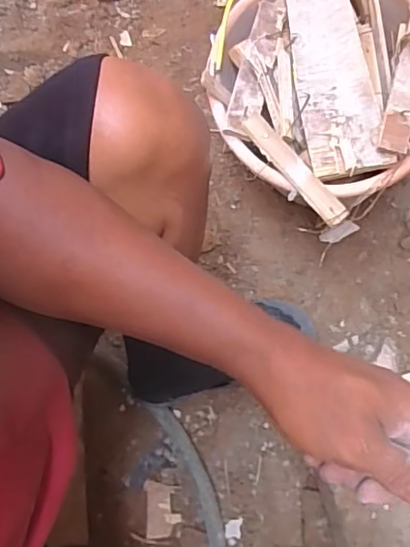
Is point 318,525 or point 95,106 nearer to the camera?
point 95,106

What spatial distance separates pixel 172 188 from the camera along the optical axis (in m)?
0.420

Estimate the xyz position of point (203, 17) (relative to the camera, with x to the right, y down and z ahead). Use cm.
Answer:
(-0.2, -45.6, 93.4)

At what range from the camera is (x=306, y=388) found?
0.311 m

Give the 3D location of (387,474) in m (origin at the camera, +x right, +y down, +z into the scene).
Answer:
(0.100, 0.106, 0.312)

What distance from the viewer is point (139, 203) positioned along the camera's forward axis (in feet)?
1.344

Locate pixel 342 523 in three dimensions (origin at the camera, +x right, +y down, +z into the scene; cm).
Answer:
(15.4, 26.8, 64.5)

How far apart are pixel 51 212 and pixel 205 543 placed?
0.591 m

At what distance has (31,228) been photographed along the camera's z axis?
13.24 inches

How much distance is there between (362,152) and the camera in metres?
0.598

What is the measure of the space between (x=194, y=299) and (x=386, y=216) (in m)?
0.567

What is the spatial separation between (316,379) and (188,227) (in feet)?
0.634

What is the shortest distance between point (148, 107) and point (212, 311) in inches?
5.81

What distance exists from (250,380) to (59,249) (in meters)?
0.136

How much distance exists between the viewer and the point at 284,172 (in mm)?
615

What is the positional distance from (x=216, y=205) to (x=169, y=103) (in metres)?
0.491

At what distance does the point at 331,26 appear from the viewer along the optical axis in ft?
2.100

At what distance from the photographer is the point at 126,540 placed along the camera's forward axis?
30.68 inches

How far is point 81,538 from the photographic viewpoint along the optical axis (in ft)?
2.560

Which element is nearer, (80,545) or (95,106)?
(95,106)
